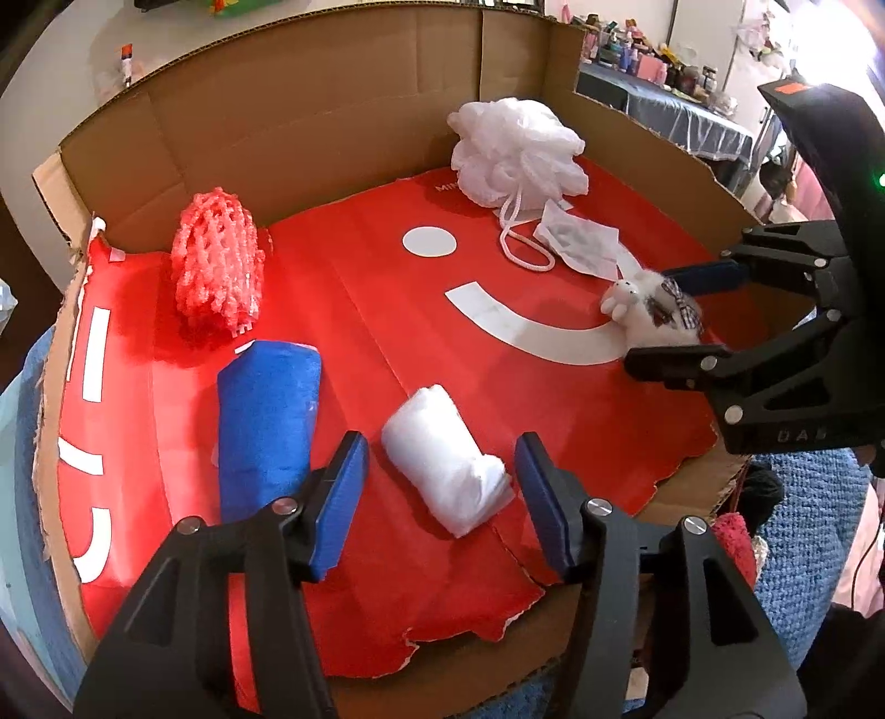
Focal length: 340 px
The blue rolled cloth seen at 271,426 has a depth from the camera of 0.115 m.
Between the toy and the white bath pouf, the one that lies farther from the camera is the white bath pouf.
The distance between the camera and the cardboard box comes out to 0.165 m.
The 3D distance between the white sachet seen at 575,243 and the white rolled cloth seen at 448,475 comes to 0.153 m.
Measured across, the white rolled cloth seen at 448,475 comes to 0.025 m.
